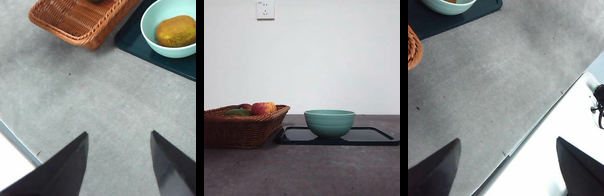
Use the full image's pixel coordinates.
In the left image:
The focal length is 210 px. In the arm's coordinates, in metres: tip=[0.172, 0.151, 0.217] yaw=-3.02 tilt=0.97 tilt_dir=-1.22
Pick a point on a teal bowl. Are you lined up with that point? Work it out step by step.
Teal bowl: at (154, 32)
Where the gripper would land if it went straight down: (162, 184)
Error right in the image ~ 0.016 m (measured in the arm's xy plane; from this camera angle, the point appears left of the landing spot)
Error up in the image ~ 0.244 m
Image right, in the arm's axes = (cos(yaw), sin(yaw)) = (cos(-3.02), sin(-3.02)) = (-0.993, -0.121)
Image up, in the arm's axes = (-sin(yaw), cos(yaw)) = (0.121, -0.993)
Move = error right * image right + error up * image up = 0.016 * (-0.993, -0.121) + 0.244 * (0.121, -0.993) = (0.014, -0.244) m
Target = tip + move = (0.172, 0.151) + (0.014, -0.244) = (0.186, -0.093) m
Distance to move = sqrt(0.014**2 + (-0.244)**2) = 0.244 m
Lined up (within 0.02 m)? 0.244 >= 0.02, so no
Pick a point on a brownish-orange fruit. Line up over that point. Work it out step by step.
Brownish-orange fruit: at (178, 30)
Where the gripper would land if it went straight down: (162, 184)
Error right in the image ~ 0.056 m
Error up in the image ~ 0.219 m
Image right, in the arm's axes = (cos(yaw), sin(yaw)) = (cos(-3.02), sin(-3.02)) = (-0.993, -0.121)
Image up, in the arm's axes = (-sin(yaw), cos(yaw)) = (0.121, -0.993)
Move = error right * image right + error up * image up = 0.056 * (-0.993, -0.121) + 0.219 * (0.121, -0.993) = (-0.029, -0.224) m
Target = tip + move = (0.172, 0.151) + (-0.029, -0.224) = (0.143, -0.073) m
Distance to move = sqrt((-0.029)**2 + (-0.224)**2) = 0.226 m
Already lined up (within 0.02 m)? 0.226 >= 0.02, so no
